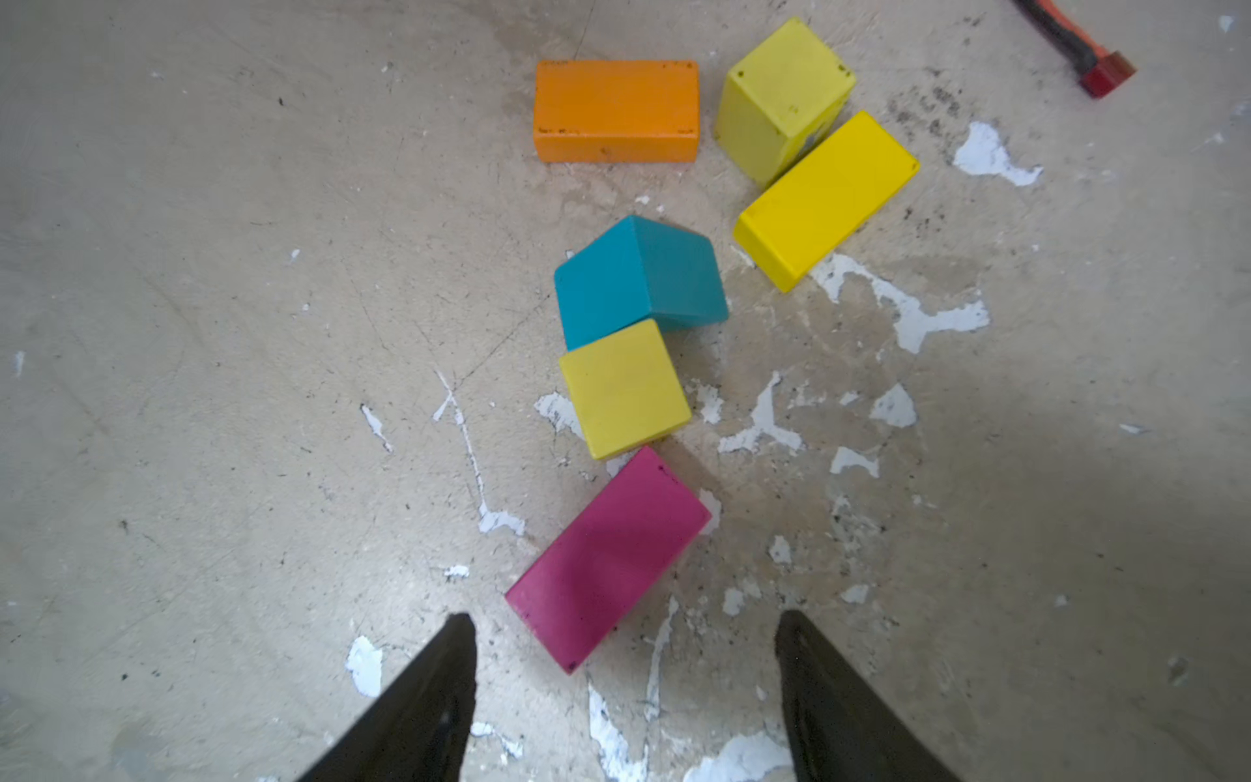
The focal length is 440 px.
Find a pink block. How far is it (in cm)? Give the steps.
Location: (623, 541)
Edge pixels: (536, 636), (679, 480)
Size in the image = √((679 - 536)² + (636 - 480)²) = 212 px
Actual size ≈ 6.0 cm
Distance from the camera = focal length · actual size / size in the image = 440 · 6.0 / 212 = 12.5 cm
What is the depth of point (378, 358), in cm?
15.6
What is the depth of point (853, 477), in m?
0.15
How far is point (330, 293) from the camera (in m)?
0.16
